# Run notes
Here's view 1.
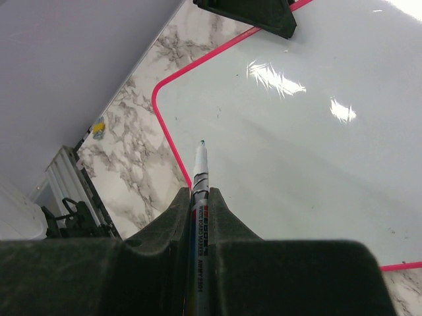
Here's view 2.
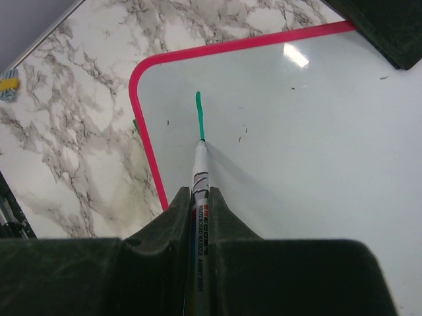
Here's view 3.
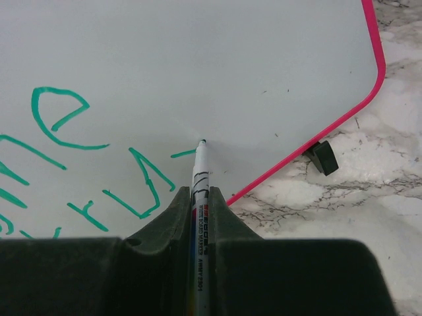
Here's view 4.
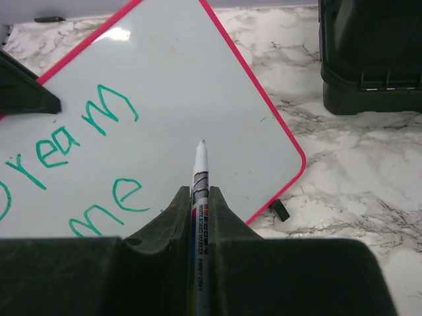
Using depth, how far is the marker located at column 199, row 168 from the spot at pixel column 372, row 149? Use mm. 311 millimeters
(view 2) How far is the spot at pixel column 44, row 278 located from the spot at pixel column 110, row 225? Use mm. 346 millimeters
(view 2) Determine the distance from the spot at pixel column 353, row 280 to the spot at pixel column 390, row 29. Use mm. 151 millimeters
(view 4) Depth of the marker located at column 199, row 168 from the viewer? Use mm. 158 millimeters
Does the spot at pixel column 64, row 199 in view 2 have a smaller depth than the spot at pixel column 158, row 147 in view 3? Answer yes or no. no
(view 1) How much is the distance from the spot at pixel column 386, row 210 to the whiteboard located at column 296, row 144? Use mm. 107 millimeters
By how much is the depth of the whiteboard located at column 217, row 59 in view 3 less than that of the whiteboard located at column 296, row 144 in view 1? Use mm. 107 millimeters
